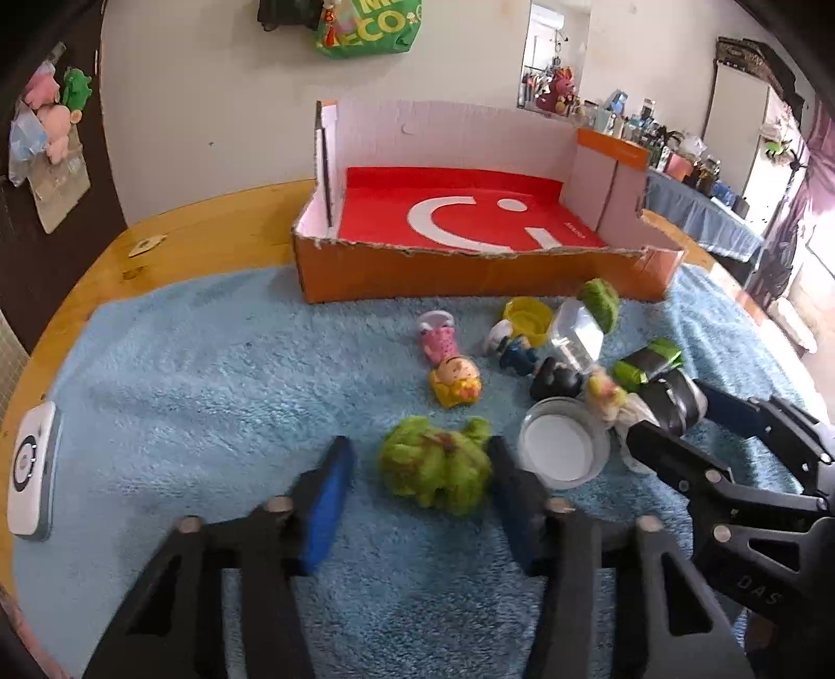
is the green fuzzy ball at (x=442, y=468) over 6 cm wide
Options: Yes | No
No

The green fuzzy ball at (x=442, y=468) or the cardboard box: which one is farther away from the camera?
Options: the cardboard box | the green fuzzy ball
the cardboard box

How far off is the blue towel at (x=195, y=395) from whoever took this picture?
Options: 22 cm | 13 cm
13 cm

